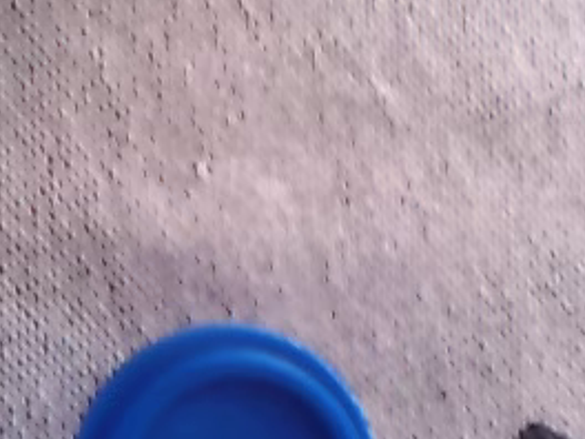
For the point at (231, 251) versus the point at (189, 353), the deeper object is the point at (231, 251).
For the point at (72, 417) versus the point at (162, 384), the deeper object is the point at (72, 417).
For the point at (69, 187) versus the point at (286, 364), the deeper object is the point at (69, 187).
